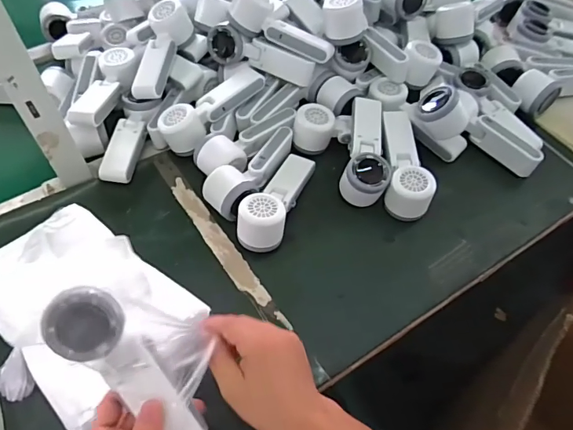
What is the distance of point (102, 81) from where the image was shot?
0.67 metres

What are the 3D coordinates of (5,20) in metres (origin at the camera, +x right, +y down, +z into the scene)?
(-0.279, -0.194, 0.437)

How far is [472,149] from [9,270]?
0.64 m

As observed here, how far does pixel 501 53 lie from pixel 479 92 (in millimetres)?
121

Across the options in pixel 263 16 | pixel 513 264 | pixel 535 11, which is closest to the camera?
pixel 263 16

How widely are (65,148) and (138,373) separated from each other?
343 mm

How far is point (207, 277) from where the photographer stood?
53.6 cm

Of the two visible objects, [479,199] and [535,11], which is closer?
[479,199]

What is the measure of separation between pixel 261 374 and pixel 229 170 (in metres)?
0.29

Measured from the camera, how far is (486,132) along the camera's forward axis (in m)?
0.66

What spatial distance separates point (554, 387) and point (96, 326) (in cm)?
109.9

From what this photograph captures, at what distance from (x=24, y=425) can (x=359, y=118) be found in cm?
55.1

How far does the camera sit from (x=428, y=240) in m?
0.59

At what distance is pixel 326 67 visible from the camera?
27.53 inches

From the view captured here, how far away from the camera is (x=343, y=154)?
2.129 ft

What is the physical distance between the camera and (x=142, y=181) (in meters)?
0.62

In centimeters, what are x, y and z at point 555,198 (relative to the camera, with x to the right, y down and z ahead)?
(38.3, -2.2, 64.2)

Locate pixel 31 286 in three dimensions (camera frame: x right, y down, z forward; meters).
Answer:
(-0.279, 0.079, 0.469)

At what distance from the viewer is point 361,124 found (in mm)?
631

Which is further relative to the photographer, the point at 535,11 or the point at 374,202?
the point at 535,11

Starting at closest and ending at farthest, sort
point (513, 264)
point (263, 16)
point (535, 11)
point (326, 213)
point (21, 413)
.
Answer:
1. point (21, 413)
2. point (326, 213)
3. point (263, 16)
4. point (535, 11)
5. point (513, 264)

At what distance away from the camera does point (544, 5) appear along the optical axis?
0.82m

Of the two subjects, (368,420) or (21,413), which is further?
(368,420)
